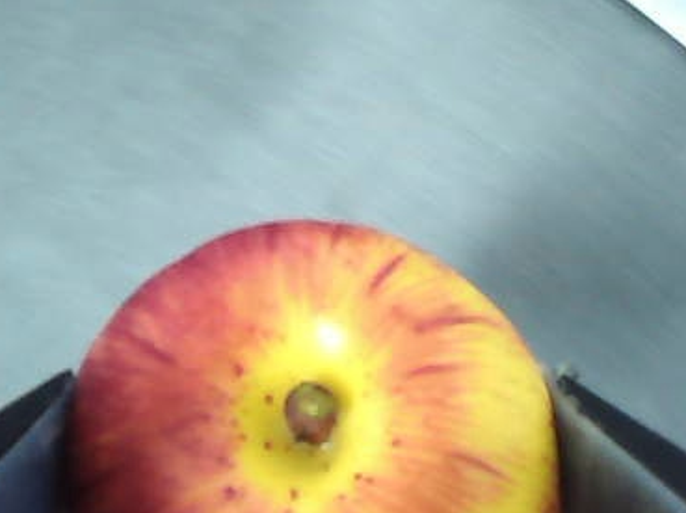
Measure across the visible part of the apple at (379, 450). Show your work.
Actual span: about 6.7 cm
Endpoints: (69, 450), (554, 450)
Span in pixels = 554 - 69 = 485 px
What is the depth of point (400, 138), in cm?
32.6
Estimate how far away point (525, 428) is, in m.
0.113
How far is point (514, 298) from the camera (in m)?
0.318
